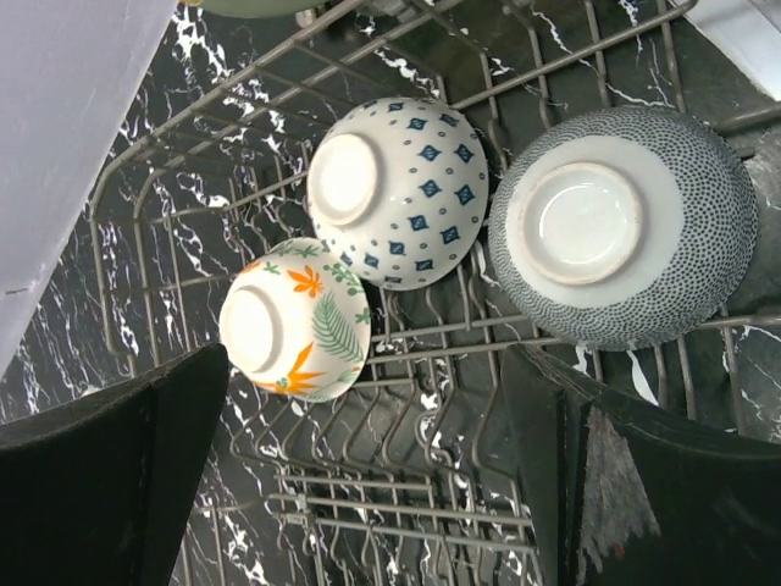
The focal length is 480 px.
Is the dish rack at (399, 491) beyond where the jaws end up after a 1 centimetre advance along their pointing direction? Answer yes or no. yes
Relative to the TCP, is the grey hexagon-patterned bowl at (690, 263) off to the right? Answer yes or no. yes
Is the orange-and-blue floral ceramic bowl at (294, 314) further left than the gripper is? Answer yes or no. yes
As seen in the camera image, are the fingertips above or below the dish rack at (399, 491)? In the camera image, the fingertips are above the dish rack at (399, 491).
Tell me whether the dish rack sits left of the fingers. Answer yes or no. no
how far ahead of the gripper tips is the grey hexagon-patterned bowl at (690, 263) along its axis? Estimated 3.7 centimetres.
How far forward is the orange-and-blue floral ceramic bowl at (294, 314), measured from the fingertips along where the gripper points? Approximately 10.0 centimetres.
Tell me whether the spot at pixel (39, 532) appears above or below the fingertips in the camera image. The spot at pixel (39, 532) appears below the fingertips in the camera image.
